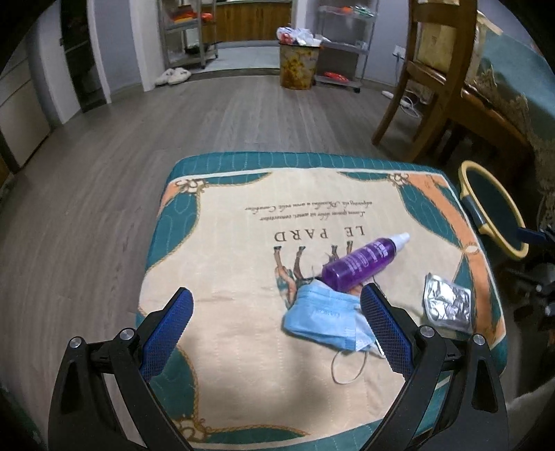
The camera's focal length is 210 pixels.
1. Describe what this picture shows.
Two dark gripper fingers reach over a cream surface with a patterned teal border, where a purple cylinder, a crumpled light blue item with thin white loops and a small silvery packet are lying.
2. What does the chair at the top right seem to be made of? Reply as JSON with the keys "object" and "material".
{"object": "chair", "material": "wood"}
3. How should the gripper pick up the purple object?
Grip gently across its middle.
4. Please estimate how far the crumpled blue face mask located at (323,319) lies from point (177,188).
9.7in
